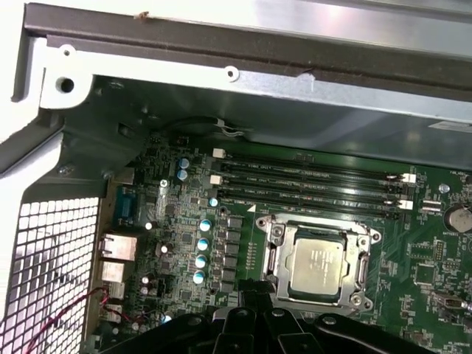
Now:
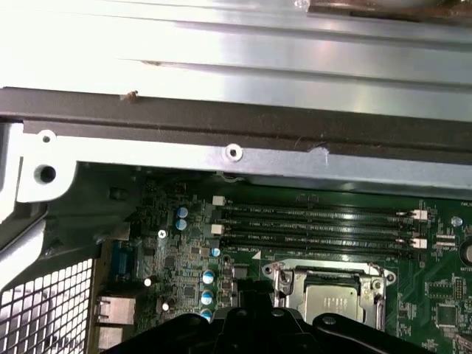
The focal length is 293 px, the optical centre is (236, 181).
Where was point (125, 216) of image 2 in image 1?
[130, 157]
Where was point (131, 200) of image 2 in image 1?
[137, 142]
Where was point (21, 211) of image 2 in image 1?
[42, 118]
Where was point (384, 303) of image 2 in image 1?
[368, 259]
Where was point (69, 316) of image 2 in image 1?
[77, 244]
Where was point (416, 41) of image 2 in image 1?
[424, 11]
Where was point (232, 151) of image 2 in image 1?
[229, 72]
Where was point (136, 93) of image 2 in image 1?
[147, 13]
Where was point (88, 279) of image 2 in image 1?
[94, 215]
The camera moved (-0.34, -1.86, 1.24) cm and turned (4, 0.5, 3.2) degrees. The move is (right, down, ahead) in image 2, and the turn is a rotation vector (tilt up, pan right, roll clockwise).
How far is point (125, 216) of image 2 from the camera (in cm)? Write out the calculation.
Same point in image 1: (130, 157)
Lens distortion: small
Corrected for the turn = (130, 157) rotated by (-4, -0.5, -3.2) degrees = (127, 183)
Parallax in y = 183 - 216 = -33 px
Pixels from centre = 183 - 181 = 2 px
Depth = (focal length * move down - pixels from centre * move ahead) / parallax = (293 * (-1.86) - 2 * 1.24) / (-33) = (-544.98 - 2.48) / (-33) = -547.46 / (-33) = 16.6 cm
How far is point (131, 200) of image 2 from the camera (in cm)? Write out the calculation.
Same point in image 1: (137, 142)
Lens distortion: small
Corrected for the turn = (137, 142) rotated by (-4, -0.5, -3.2) degrees = (133, 168)
Parallax in y = 168 - 200 = -32 px
Pixels from centre = 168 - 181 = -13 px
Depth = (focal length * move down - pixels from centre * move ahead) / parallax = (293 * (-1.86) - (-13) * 1.24) / (-32) = (-544.98 - (-16.12)) / (-32) = -528.86 / (-32) = 16.5 cm
